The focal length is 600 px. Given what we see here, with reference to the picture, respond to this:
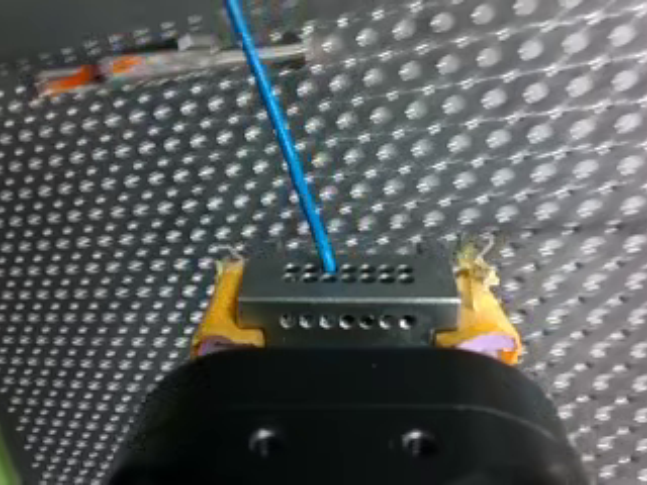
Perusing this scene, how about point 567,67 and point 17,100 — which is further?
point 17,100

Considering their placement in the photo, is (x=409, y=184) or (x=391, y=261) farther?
(x=409, y=184)

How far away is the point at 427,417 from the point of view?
7.9 cm

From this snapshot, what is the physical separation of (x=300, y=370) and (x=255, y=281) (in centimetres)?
4.5

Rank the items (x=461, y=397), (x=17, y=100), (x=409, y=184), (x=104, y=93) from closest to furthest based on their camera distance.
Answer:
(x=461, y=397)
(x=409, y=184)
(x=104, y=93)
(x=17, y=100)

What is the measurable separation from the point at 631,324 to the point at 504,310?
6.5 cm

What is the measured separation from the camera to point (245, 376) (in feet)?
0.286

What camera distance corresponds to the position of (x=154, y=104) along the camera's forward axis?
381 mm

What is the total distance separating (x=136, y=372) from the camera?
0.477m

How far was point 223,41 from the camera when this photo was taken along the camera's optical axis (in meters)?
0.347

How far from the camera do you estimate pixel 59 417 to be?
1.763 ft

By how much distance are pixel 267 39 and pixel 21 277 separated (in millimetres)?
293

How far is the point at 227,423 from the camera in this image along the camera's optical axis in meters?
0.079

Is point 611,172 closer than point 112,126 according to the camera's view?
Yes

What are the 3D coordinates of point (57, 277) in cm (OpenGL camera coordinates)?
(-20.3, -2.7, -47.2)

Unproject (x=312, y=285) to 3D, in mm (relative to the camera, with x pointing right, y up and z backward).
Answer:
(-2, -9, -128)

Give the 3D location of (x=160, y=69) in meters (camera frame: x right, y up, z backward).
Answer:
(-0.097, 0.103, -0.368)

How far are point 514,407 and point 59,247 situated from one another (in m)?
0.439

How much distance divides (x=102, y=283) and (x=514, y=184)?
30.6 centimetres

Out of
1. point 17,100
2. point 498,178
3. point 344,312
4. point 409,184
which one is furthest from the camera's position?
point 17,100

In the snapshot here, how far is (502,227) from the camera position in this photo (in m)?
0.321

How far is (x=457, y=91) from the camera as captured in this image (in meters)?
0.305
